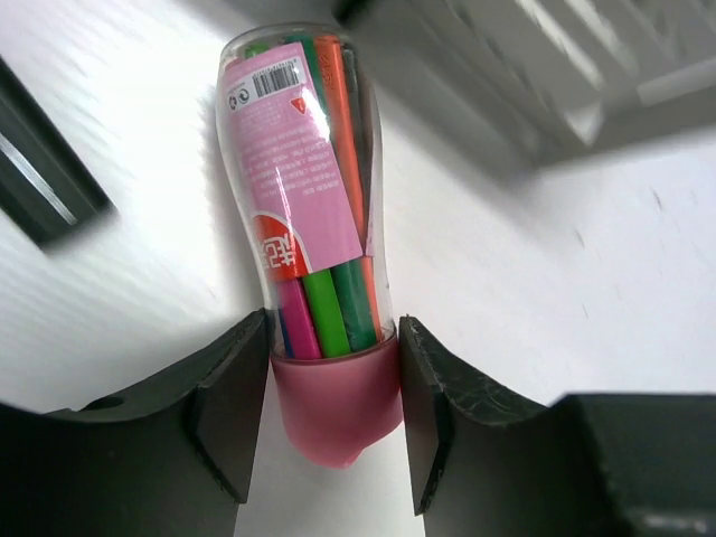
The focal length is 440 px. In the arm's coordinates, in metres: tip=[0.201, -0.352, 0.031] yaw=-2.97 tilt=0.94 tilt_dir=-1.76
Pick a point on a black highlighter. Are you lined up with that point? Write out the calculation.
Black highlighter: pixel (40, 190)
Going straight down, the gripper lands at: (333, 322)
Error right in the picture ≈ -0.085 m
Error up in the picture ≈ 0.041 m
Picture right, in the arm's axes = (cos(yaw), sin(yaw)) = (cos(-2.97), sin(-2.97)) = (-0.985, -0.171)
Picture up, in the arm's axes = (-sin(yaw), cos(yaw)) = (0.171, -0.985)
Move = error right · picture right + error up · picture up = -0.085 · (-0.985, -0.171) + 0.041 · (0.171, -0.985) = (0.091, -0.026) m
Target = tip + move = (0.201, -0.352) + (0.091, -0.026) = (0.292, -0.378) m
Length of the move = √(0.091² + (-0.026)²) = 0.095 m
Lined up (within 0.02 m)? 0.095 ≥ 0.02, so no
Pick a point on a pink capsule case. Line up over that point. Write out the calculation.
Pink capsule case: pixel (303, 190)
Going straight down, the gripper lands at: (333, 322)
Error right in the picture ≈ -0.018 m
Error up in the picture ≈ 0.040 m
Picture right, in the arm's axes = (cos(yaw), sin(yaw)) = (cos(-2.97), sin(-2.97)) = (-0.985, -0.171)
Picture up, in the arm's axes = (-sin(yaw), cos(yaw)) = (0.171, -0.985)
Move = error right · picture right + error up · picture up = -0.018 · (-0.985, -0.171) + 0.040 · (0.171, -0.985) = (0.025, -0.036) m
Target = tip + move = (0.201, -0.352) + (0.025, -0.036) = (0.226, -0.388) m
Length of the move = √(0.025² + (-0.036)²) = 0.044 m
Lined up already (within 0.02 m)? 0.044 ≥ 0.02, so no
